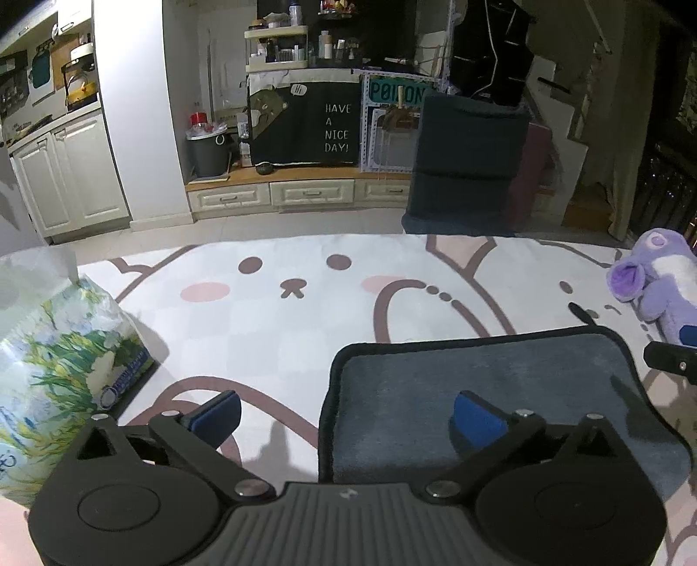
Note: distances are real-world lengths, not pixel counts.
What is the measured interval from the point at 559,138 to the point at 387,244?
2095 mm

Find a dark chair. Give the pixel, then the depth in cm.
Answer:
(466, 166), 88.6 cm

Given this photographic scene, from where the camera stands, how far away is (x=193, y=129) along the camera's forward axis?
58.48 inches

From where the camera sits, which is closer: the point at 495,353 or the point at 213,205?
the point at 495,353

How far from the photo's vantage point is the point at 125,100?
1.142 m

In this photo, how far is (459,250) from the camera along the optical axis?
0.344 meters

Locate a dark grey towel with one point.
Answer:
(479, 383)

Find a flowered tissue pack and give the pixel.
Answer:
(57, 362)

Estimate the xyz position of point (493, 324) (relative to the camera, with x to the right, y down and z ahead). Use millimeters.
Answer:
(130, 6, 270)

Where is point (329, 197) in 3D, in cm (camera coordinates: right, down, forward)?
(-10.6, -70.5, 180.9)

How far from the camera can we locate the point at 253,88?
4.484 ft

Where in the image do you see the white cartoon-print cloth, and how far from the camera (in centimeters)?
(305, 314), 26.9 centimeters

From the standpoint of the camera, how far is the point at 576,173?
1.725m

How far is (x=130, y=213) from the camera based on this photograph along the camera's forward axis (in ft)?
5.456

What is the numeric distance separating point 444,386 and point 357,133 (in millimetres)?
1760

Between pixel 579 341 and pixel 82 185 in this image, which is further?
pixel 82 185

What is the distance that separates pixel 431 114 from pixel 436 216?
355 mm

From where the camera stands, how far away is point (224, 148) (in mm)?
1606

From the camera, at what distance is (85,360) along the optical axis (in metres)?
0.157

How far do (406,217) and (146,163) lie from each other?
60.03 inches

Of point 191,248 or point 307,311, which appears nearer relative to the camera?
point 307,311
